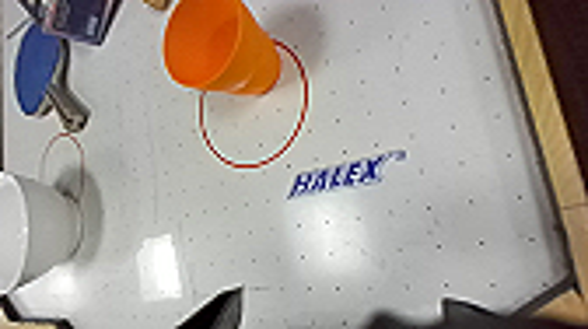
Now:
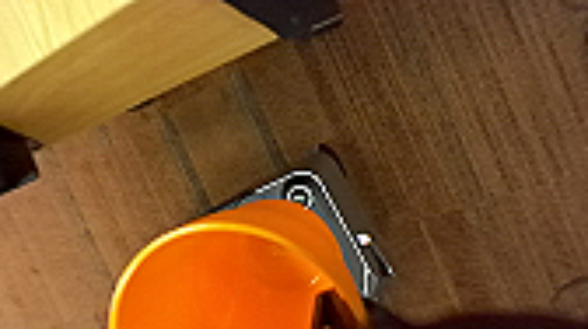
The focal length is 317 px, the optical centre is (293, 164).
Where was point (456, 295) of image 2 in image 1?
out of view
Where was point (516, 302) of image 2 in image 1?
out of view
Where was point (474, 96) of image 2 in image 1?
out of view
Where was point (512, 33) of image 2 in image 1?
out of view
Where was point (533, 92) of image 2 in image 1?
out of view
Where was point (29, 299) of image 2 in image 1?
out of view
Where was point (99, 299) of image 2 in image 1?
out of view
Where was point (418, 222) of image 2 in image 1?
out of view
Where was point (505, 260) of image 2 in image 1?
out of view
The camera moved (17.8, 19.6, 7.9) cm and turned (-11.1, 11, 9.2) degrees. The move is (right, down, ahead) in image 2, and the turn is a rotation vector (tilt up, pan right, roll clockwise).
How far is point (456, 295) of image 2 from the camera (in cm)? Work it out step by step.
Match in image 1: out of view, so can't triangulate
Depth by eye ~ 90.2 cm
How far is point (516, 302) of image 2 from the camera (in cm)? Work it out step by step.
Match in image 1: out of view, so can't triangulate
Depth by eye ~ 86.2 cm
